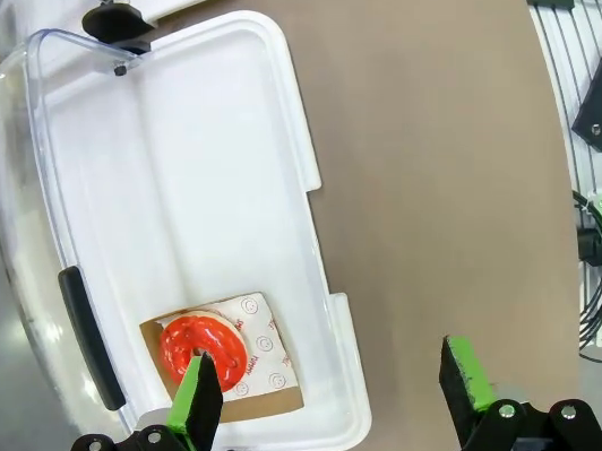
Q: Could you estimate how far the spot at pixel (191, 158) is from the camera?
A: 15.3 in
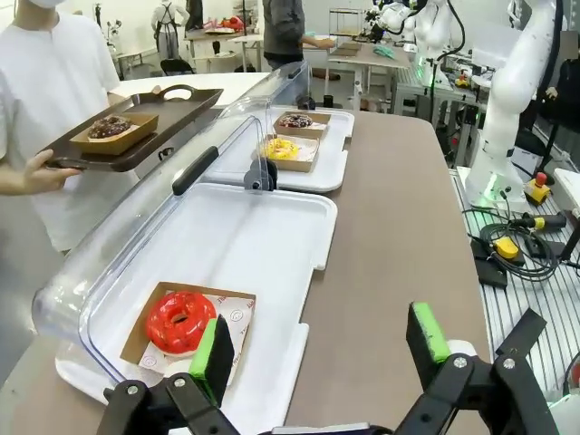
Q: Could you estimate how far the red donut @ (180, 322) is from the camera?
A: 14.9 in
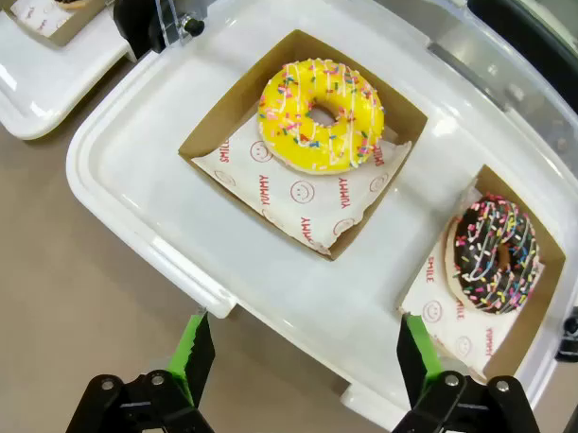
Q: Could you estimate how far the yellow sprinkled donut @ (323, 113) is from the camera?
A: 10.1 in
